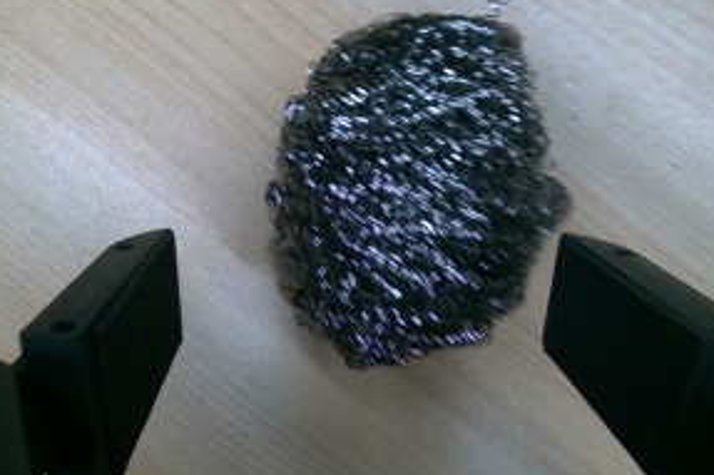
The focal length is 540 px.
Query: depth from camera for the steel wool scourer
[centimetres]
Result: 8.8 centimeters
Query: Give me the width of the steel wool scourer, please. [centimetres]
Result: 4.9 centimeters
